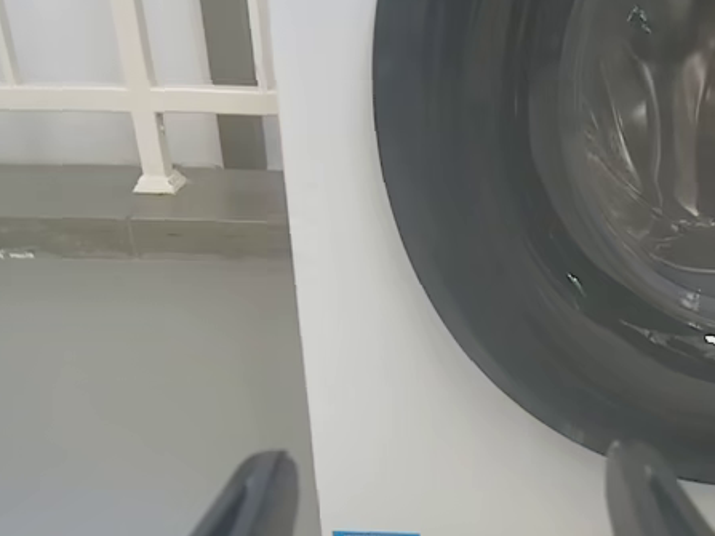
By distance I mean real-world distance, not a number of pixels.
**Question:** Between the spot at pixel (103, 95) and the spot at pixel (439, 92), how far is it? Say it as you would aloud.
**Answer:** forty inches

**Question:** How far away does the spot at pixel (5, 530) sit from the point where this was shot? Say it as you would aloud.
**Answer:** thirty-one inches

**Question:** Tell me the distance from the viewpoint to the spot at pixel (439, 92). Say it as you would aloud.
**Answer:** sixteen inches

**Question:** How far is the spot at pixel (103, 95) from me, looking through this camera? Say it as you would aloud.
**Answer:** fifty-one inches

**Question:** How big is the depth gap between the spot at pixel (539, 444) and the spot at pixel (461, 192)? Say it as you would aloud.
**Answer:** four inches

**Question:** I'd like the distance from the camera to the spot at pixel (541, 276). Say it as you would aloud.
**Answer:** seventeen inches

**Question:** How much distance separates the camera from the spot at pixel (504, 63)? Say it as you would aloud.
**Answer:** sixteen inches

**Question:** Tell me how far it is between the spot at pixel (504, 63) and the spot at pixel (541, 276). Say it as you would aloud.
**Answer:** five inches

